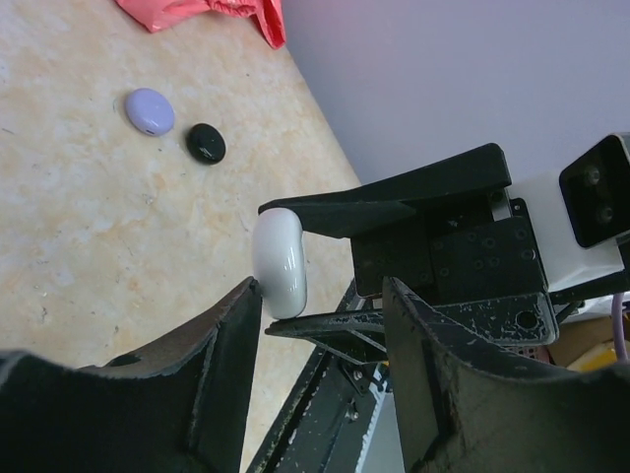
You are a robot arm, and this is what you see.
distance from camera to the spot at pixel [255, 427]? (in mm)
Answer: ~393 mm
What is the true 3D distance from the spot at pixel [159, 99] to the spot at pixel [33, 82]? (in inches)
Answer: ~4.3 in
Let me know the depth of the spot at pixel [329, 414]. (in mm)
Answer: ~484 mm
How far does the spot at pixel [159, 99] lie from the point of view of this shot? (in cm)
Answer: ~39.8 cm
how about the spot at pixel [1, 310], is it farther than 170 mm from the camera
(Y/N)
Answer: Y
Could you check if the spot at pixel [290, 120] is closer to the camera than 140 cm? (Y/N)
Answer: Y
